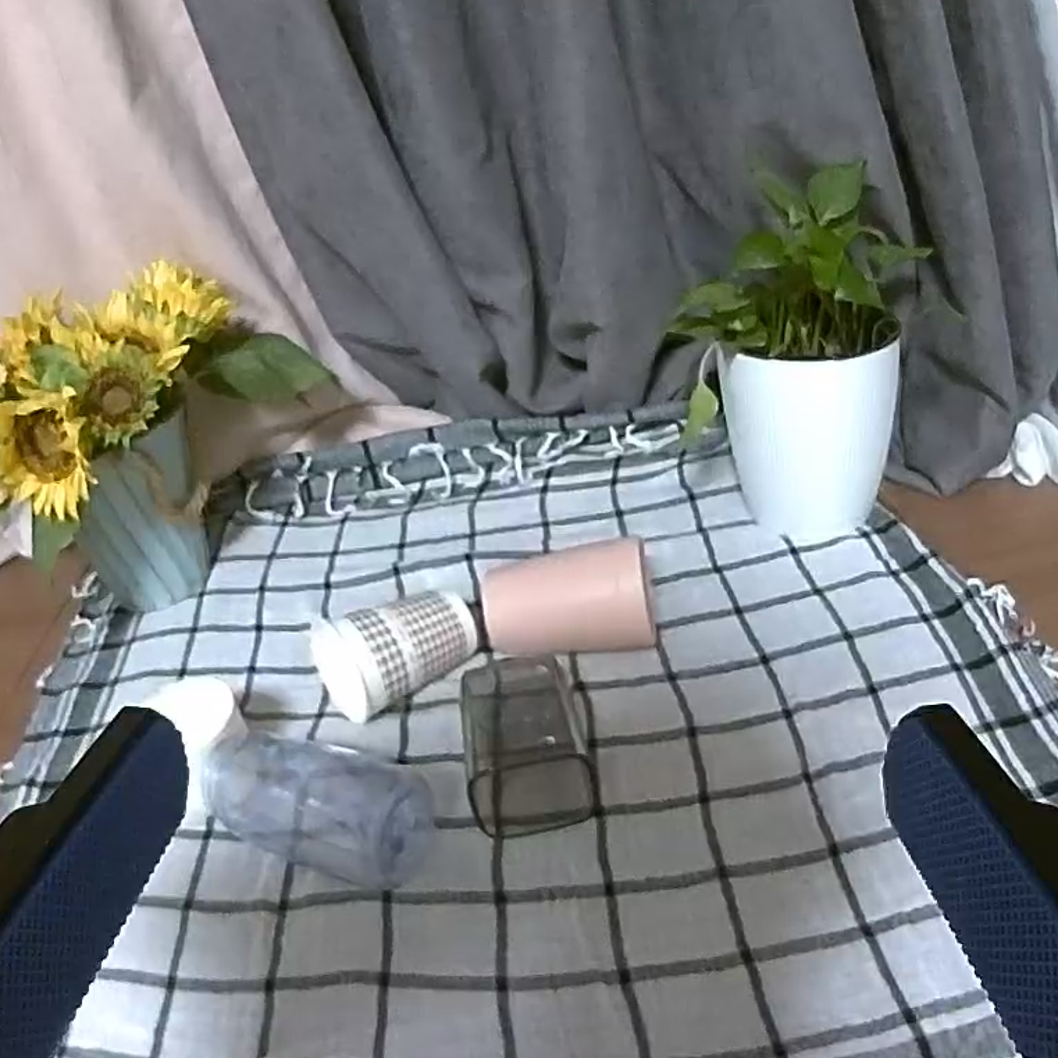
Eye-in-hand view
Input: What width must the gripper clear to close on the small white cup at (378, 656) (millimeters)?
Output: Close to 59 mm.
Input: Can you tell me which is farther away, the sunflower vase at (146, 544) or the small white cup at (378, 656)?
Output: The sunflower vase is further away.
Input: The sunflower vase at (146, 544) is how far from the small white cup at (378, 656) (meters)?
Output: About 0.266 m apart.
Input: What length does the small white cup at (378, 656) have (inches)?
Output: About 4.2 in, I think.
